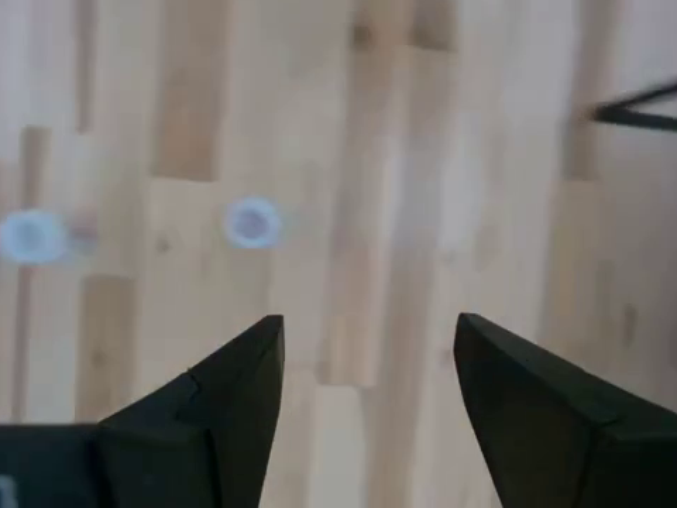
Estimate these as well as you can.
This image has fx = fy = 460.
depth to the spot at pixel (552,301): 14.8 in
measured depth of the spot at pixel (31,270): 12.6 in
the spot at pixel (263,456) depth value: 3.4 in
the spot at pixel (490,326) compared to the spot at pixel (243,280), nearer: The spot at pixel (490,326)
the spot at pixel (263,456) / the spot at pixel (490,326) distance: 2.1 in
